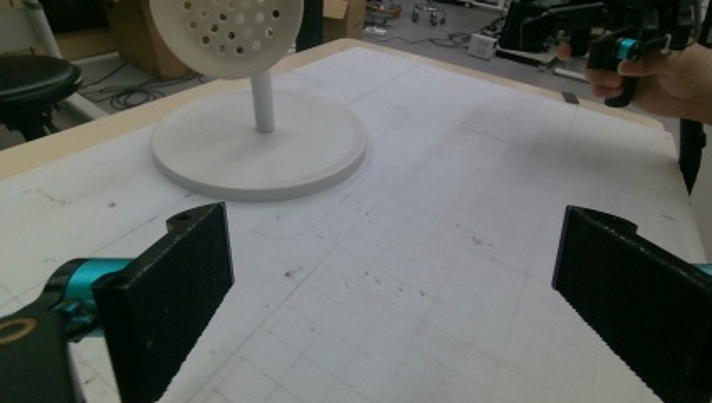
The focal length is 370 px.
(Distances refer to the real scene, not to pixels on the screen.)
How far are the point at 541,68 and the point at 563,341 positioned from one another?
3.085 metres

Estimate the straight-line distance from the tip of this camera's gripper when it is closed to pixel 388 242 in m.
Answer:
0.164

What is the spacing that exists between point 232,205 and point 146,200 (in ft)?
0.218

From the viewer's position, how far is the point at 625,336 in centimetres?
7.4

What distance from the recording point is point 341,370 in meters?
0.194

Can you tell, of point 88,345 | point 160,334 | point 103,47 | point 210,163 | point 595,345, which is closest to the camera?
point 160,334

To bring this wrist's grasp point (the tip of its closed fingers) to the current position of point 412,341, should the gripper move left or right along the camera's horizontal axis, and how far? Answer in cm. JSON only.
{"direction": "right", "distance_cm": 2.3}

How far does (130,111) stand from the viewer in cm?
42.8

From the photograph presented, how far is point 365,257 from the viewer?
0.260 metres

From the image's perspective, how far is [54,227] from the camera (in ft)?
0.833

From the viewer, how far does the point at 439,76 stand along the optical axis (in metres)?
0.581

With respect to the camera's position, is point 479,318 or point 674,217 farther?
point 674,217

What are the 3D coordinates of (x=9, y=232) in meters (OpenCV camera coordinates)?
(-0.236, 0.021, 0.246)

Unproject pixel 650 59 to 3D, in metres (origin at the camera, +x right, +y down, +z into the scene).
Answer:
(0.264, -0.127, 0.324)

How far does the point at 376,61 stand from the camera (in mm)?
614

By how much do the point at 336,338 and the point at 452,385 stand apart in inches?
2.65

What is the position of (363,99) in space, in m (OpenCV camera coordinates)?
(0.010, -0.134, 0.479)

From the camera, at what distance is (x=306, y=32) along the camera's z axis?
128.6 centimetres

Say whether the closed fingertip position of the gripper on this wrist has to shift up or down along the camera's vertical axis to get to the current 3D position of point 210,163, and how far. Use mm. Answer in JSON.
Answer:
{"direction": "up", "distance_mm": 40}

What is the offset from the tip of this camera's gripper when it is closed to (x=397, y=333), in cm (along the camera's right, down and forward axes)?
(1.5, 7.0, 10.1)

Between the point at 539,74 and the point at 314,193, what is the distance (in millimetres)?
2892

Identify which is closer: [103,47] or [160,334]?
[160,334]

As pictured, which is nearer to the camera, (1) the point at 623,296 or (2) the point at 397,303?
(1) the point at 623,296

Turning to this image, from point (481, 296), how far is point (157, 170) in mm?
283

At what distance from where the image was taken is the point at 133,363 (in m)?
0.060

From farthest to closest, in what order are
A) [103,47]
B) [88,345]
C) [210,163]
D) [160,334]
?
[103,47] → [210,163] → [88,345] → [160,334]

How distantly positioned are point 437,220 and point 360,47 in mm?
475
